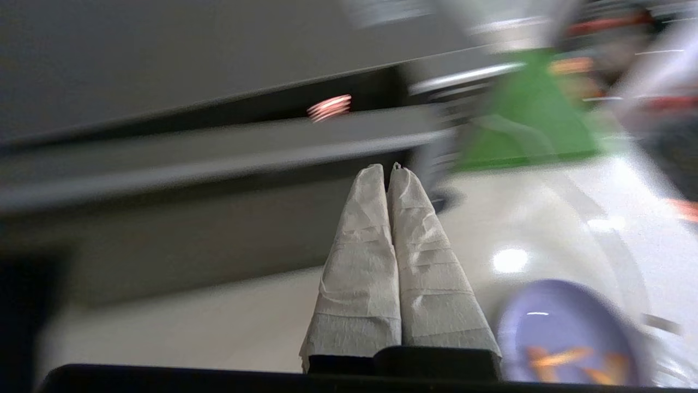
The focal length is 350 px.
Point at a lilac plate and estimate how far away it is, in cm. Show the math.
Location: (556, 318)
Opposite edges: (498, 329), (634, 334)
Size in pixels = sqrt((634 - 498)^2 + (334 - 329)^2) = 136 px
Actual size: about 18.8 cm
Distance = focal length * actual size / size in pixels = 350 * 18.8 / 136 = 48.4 cm
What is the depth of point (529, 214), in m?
0.595
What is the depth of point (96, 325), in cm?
43.0
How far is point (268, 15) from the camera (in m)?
0.344
